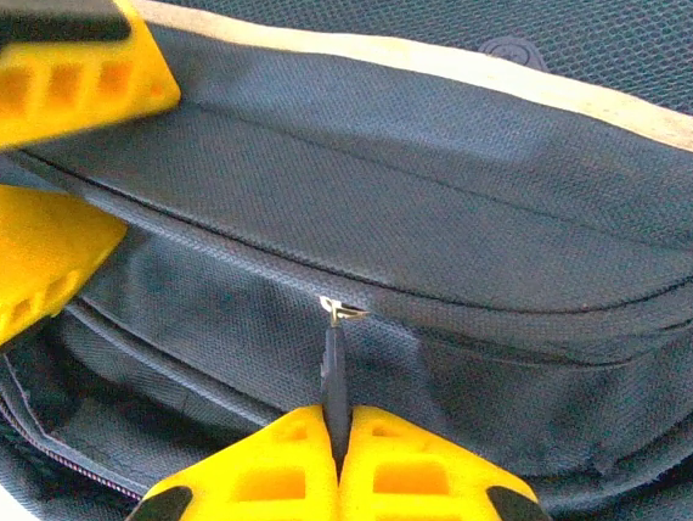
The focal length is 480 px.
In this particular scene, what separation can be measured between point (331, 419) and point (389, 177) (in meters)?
0.058

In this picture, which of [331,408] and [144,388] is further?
[144,388]

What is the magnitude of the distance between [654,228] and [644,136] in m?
0.019

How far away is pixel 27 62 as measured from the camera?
6.7 cm

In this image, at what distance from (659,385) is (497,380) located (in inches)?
1.41

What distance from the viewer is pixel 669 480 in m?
0.121

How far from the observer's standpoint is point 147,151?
10.5 centimetres

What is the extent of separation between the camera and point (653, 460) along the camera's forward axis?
0.112m

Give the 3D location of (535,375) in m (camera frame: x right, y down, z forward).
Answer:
(0.045, 0.028, 0.115)

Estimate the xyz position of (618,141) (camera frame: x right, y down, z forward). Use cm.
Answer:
(5.6, -2.5, 9.9)

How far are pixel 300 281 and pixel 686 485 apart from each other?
108 mm

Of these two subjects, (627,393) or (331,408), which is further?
(627,393)

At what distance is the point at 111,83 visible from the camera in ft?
0.274

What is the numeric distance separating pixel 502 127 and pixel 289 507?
0.086 meters

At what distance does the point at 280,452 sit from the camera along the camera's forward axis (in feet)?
0.243

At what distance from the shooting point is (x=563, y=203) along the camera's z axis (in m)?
0.105

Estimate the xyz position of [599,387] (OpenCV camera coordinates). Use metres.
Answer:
(0.060, 0.030, 0.113)

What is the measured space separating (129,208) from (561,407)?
0.363 ft

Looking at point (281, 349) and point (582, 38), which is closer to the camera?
point (582, 38)

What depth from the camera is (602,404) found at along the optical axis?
0.374ft

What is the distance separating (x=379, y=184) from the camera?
11.4cm
